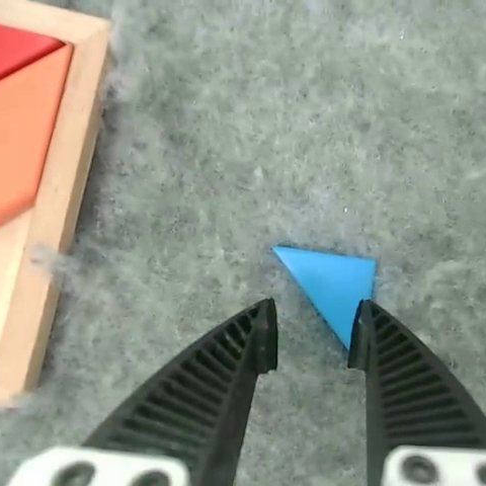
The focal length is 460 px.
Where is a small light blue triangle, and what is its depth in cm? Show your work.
Location: (331, 278)
Edge pixels: (310, 299), (365, 258)
Apparent size = sqrt((365 - 310)^2 + (299 - 258)^2) = 69 px
True size: about 2.3 cm
Depth = focal length * true size / apparent size = 460 * 2.3 / 69 = 15.3 cm
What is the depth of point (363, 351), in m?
0.119
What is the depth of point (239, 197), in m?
0.155
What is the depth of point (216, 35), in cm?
15.7
